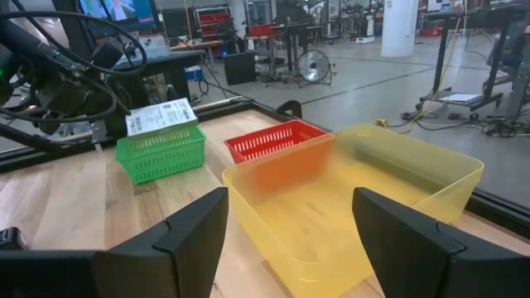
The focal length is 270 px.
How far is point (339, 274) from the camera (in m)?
0.223
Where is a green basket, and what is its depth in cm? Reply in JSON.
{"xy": [153, 156], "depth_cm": 45.9}
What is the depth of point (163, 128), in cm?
46.0
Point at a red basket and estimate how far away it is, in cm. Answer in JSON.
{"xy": [273, 139], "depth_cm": 49.5}
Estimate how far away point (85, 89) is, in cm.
39.4
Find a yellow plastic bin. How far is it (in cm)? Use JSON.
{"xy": [295, 216], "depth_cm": 35.0}
